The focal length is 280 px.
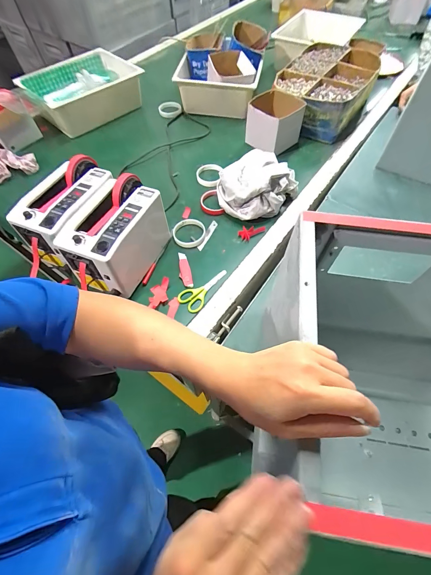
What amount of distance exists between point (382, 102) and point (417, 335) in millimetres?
942

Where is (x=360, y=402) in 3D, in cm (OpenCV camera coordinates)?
(9.9, 7.9, 19.1)

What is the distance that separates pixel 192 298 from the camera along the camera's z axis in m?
0.626

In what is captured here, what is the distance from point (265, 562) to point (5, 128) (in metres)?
1.331

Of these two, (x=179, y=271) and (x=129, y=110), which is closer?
(x=179, y=271)

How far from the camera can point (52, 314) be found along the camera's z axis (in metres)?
0.276

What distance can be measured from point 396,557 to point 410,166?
1.331 meters

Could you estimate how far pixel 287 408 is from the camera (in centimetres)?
19.7

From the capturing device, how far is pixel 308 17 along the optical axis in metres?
1.356

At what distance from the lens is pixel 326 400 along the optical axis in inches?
7.55

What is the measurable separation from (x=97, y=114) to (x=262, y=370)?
1.145 m

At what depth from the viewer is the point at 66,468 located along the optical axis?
0.727 feet

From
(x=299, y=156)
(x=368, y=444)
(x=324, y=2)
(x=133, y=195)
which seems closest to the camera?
(x=368, y=444)

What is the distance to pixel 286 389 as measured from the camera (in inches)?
7.94

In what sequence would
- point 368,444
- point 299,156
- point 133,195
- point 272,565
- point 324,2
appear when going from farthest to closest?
point 324,2
point 299,156
point 133,195
point 368,444
point 272,565

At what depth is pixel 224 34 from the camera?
1063 mm

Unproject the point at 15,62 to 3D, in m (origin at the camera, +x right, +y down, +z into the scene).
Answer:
(-1.421, -1.604, 1.987)

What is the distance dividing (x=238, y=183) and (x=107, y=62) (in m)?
0.889

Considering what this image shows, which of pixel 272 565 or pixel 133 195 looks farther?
pixel 133 195

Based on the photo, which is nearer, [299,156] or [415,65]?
[299,156]

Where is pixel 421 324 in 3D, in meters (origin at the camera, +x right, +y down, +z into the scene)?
(0.407, 0.074, 0.552)

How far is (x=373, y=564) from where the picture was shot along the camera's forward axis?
39.38 inches

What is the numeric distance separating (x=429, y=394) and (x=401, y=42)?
1.721 m
